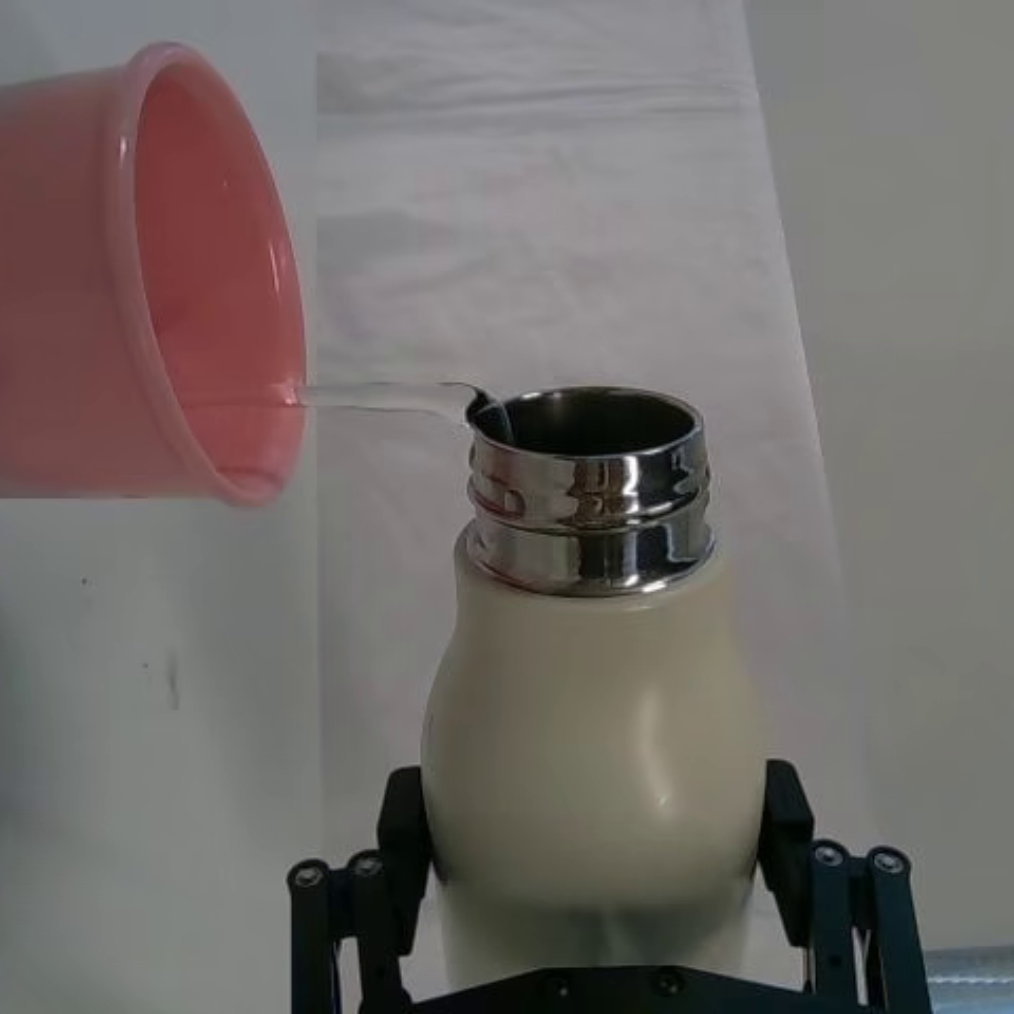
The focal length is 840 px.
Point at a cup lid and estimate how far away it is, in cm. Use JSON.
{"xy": [91, 286], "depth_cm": 9.5}
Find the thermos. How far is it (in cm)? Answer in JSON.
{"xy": [594, 763], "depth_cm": 14.1}
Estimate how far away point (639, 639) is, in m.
0.138
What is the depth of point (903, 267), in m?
0.829
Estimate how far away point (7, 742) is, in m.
0.187
